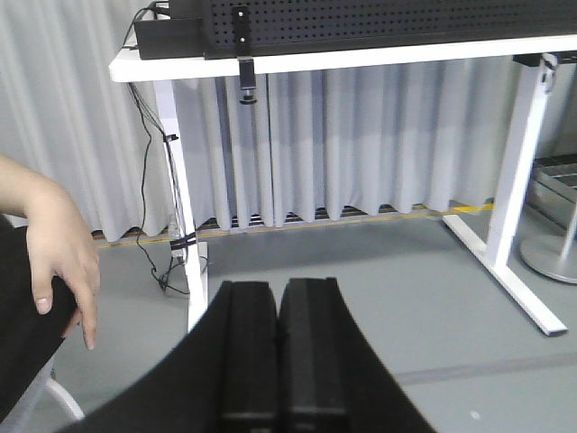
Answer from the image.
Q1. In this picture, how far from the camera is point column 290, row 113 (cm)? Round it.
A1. ~164cm.

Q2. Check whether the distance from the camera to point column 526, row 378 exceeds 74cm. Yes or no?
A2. Yes.

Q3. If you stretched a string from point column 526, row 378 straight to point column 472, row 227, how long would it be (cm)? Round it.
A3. ~74cm.

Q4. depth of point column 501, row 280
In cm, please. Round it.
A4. ~148cm.

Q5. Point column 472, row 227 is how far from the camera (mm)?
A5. ~1794mm.

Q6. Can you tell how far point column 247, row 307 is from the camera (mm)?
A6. ~103mm.

